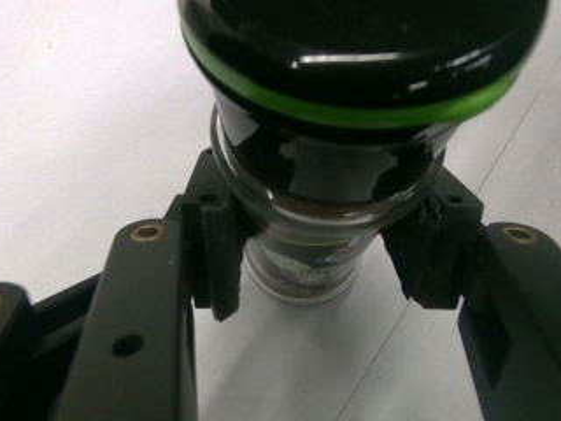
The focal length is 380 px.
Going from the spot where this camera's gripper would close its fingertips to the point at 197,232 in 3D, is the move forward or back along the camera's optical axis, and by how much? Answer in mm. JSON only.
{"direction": "back", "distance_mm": 35}

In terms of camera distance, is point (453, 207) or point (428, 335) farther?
point (428, 335)

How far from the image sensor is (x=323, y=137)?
38 mm

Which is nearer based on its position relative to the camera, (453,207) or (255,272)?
(453,207)

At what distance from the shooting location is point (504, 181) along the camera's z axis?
6.03 inches

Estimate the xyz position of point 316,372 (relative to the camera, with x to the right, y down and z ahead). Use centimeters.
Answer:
(1.2, 5.3, 12.3)

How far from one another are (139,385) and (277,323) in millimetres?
94

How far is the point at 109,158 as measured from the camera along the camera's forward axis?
0.509 feet

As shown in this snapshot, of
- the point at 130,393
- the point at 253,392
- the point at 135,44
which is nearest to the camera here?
the point at 130,393

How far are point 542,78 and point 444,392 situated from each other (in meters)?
0.15

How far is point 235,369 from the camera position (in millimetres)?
123

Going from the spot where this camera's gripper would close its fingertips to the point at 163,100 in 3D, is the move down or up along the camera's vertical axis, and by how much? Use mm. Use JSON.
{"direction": "up", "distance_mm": 43}

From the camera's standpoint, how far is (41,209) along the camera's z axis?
145 millimetres

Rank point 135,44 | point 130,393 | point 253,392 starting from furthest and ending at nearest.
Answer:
point 135,44 → point 253,392 → point 130,393

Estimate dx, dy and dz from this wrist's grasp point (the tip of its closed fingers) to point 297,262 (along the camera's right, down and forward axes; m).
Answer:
(-0.003, 0.015, -0.028)

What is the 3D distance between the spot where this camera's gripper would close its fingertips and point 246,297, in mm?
47

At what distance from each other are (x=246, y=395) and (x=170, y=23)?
0.558ft

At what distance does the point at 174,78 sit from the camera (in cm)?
17.3

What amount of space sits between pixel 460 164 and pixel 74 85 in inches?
6.72

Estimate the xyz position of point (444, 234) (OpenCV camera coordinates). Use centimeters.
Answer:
(2.9, 0.4, 6.7)

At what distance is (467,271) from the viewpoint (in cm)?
6.7

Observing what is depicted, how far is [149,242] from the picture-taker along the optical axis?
64 mm

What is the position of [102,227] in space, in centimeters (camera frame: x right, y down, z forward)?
(-6.6, 0.6, 14.3)

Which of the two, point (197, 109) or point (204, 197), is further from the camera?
point (197, 109)

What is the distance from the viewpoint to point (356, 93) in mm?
33

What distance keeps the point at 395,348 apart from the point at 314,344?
1.06 inches

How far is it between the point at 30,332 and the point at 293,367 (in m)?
0.09
